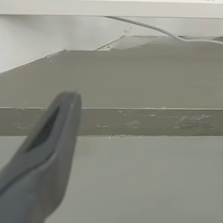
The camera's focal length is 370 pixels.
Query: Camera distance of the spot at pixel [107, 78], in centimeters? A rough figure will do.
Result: 85 cm
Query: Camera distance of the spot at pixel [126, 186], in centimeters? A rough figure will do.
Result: 70 cm
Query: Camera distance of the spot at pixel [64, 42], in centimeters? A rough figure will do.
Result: 96 cm
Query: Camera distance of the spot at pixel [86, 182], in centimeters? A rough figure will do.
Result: 71 cm
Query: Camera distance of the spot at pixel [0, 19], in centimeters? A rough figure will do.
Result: 80 cm
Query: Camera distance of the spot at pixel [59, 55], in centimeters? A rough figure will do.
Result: 93 cm
